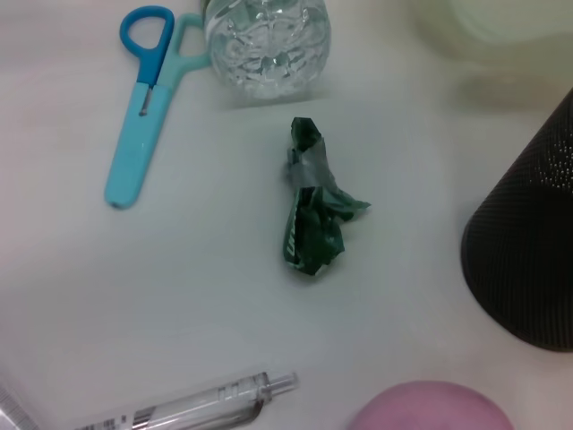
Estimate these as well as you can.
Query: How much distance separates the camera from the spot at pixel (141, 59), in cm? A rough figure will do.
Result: 28 cm
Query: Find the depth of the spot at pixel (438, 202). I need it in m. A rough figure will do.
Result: 0.26 m
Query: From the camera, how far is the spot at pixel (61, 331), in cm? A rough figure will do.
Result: 22 cm
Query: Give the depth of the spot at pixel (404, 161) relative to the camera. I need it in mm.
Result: 273 mm
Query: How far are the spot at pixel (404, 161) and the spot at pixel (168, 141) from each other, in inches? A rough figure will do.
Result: 5 in
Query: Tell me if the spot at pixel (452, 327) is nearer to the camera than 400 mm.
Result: yes
